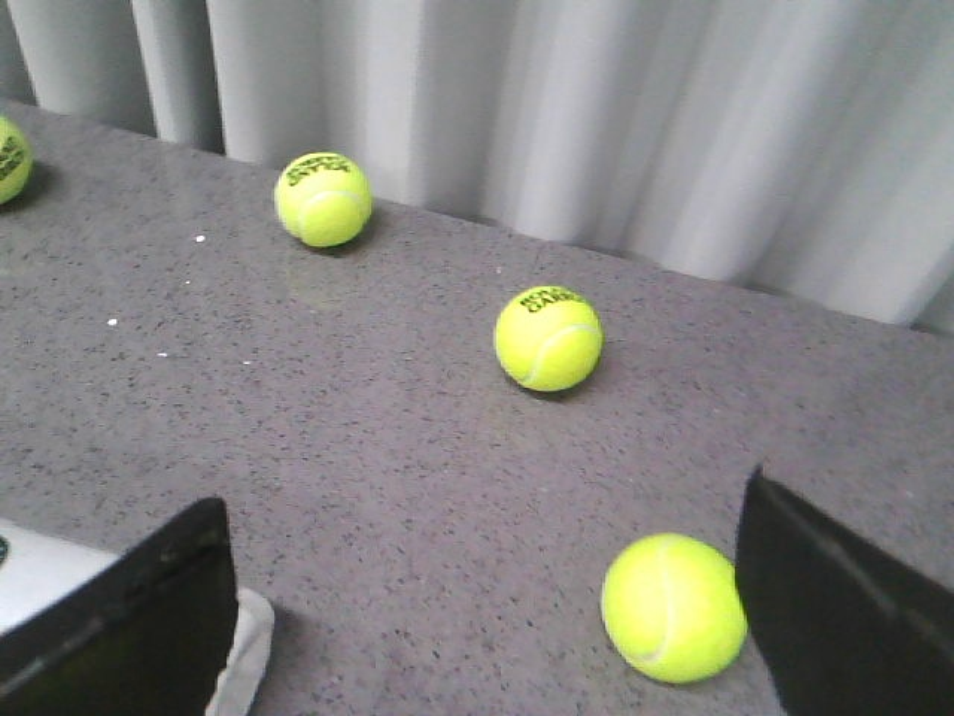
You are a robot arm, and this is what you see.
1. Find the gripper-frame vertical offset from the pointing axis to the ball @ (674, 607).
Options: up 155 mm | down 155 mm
down 155 mm
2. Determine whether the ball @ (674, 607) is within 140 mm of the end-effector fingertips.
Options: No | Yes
No
